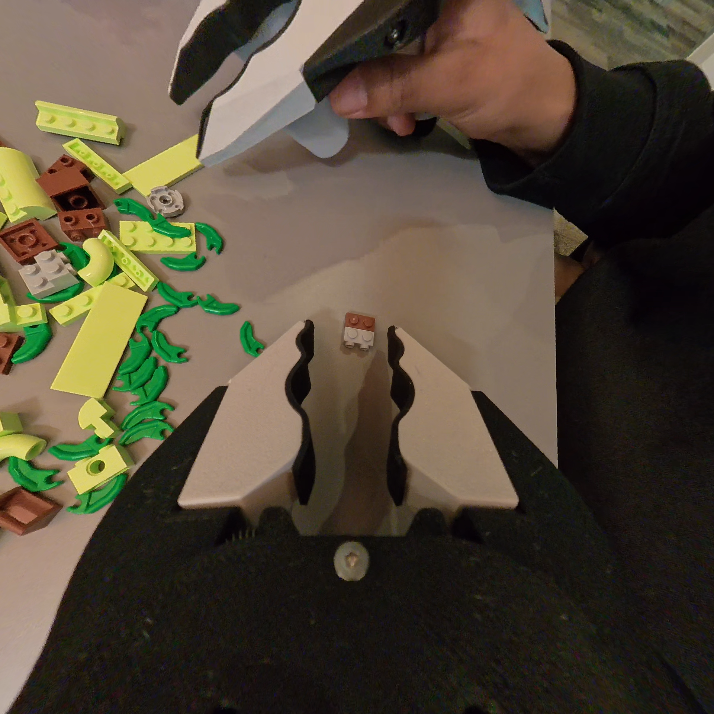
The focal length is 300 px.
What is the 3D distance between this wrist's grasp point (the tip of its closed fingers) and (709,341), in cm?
18.3

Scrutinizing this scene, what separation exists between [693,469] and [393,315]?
16.2 cm

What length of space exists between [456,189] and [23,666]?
1.012ft

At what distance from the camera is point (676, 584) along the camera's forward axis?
0.133 m

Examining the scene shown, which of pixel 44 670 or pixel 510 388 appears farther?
pixel 510 388

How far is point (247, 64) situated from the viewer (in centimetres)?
12.4

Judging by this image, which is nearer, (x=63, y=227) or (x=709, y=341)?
(x=63, y=227)

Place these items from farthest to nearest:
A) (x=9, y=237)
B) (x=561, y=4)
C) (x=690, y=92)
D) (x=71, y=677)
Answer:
(x=561, y=4) > (x=690, y=92) > (x=9, y=237) > (x=71, y=677)

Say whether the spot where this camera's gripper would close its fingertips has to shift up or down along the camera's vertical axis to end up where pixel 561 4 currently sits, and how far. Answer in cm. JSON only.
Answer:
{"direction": "up", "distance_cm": 216.9}

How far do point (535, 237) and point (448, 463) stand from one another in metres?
0.220

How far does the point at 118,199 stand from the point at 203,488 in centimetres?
15.6

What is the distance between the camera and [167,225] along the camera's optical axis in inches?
5.68

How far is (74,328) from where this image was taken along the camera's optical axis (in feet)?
0.421

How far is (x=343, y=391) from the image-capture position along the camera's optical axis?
0.153 meters

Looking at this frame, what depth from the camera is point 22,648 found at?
9.9cm

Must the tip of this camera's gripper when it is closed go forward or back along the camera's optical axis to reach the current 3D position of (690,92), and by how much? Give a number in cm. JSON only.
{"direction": "forward", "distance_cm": 4.2}

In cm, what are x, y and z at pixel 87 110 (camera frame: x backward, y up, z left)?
(-15.6, 12.9, 14.1)

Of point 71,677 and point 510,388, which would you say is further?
point 510,388

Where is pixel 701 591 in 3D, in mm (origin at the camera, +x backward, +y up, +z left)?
(-129, -101, -148)

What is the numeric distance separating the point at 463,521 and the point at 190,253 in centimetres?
16.1

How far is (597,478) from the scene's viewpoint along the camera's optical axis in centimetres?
16.3

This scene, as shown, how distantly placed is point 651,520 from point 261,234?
0.244m

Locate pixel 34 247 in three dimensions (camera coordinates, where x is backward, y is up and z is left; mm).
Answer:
(-130, 47, 140)

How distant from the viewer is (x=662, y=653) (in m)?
0.133

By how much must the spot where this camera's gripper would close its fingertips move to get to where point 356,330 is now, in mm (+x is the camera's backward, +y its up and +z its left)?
(-3, -1, 0)

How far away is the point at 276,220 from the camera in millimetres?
169

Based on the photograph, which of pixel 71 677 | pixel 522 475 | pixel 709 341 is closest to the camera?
pixel 71 677
